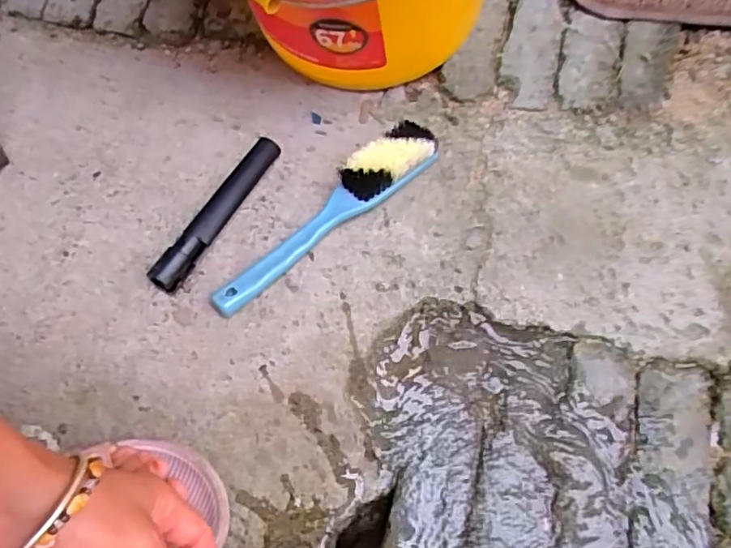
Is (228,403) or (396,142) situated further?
(396,142)

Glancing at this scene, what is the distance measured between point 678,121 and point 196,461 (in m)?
0.498

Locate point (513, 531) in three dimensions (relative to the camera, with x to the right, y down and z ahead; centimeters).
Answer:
(10.1, 17.6, 39.6)

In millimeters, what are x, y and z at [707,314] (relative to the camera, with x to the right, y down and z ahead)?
(263, 32, 445)

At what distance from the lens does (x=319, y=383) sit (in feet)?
1.432

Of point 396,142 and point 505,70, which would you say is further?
point 505,70

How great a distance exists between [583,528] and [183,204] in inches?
15.77

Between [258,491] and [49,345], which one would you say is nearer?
[258,491]

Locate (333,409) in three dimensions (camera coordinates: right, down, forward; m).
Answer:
(-0.024, 0.100, 0.428)

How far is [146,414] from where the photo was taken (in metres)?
0.423

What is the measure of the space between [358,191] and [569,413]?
0.239 meters

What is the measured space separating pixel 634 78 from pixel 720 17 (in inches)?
4.65

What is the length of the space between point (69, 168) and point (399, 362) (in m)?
0.347

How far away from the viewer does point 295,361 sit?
0.444 m

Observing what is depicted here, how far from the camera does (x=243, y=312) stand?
0.460 metres

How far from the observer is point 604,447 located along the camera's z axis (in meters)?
0.413

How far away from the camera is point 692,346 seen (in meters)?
0.437

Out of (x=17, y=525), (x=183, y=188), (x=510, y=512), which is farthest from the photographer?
(x=183, y=188)

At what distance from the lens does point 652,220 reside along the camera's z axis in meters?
0.483

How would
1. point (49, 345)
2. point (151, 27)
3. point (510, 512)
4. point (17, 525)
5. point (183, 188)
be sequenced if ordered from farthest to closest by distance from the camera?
1. point (151, 27)
2. point (183, 188)
3. point (49, 345)
4. point (510, 512)
5. point (17, 525)

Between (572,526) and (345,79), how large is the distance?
415mm

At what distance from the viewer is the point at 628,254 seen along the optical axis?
469 millimetres

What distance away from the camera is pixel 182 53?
585 millimetres
